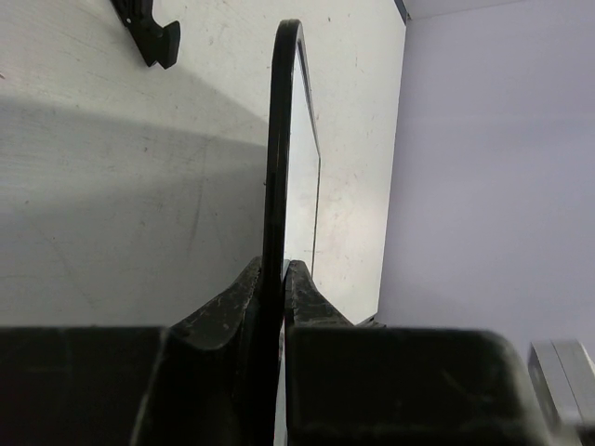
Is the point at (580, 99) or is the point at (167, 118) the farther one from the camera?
The point at (580, 99)

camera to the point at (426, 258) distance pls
Approximately 84.9 centimeters

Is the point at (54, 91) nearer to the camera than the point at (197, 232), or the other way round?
The point at (54, 91)

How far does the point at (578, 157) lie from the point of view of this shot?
Approximately 71.1 centimeters

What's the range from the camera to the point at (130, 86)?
Approximately 25.6 centimeters

